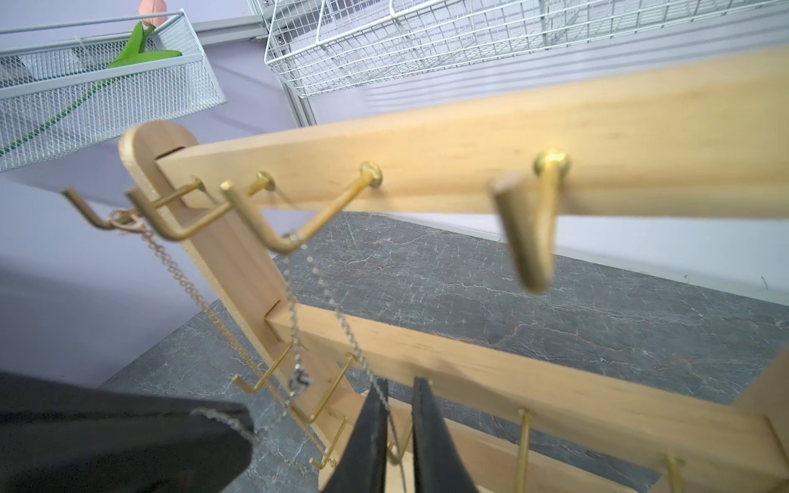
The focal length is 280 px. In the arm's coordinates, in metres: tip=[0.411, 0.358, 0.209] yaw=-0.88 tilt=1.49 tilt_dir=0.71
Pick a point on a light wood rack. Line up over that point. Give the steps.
Light wood rack: at (469, 141)
Going straight down, the gripper lands at: (398, 397)
Offset right in the picture ~ 0.033 m
Offset up in the picture ~ 0.001 m
Picture right, in the arm's axes = (cos(yaw), sin(yaw)) = (cos(-0.88), sin(-0.88)) = (0.637, -0.771)
Picture up, in the arm's axes = (-sin(yaw), cos(yaw)) = (0.771, 0.637)
Move = offset right * picture right + offset up * picture up = 0.033 * (0.637, -0.771) + 0.001 * (0.771, 0.637) = (0.022, -0.025) m
New position = tip + move = (0.411, 0.358) + (0.022, -0.025) = (0.433, 0.333) m
Length of the move = sqrt(0.022**2 + (-0.025)**2) = 0.033 m
Lined up before moving (within 0.02 m)? 0.033 >= 0.02, so no
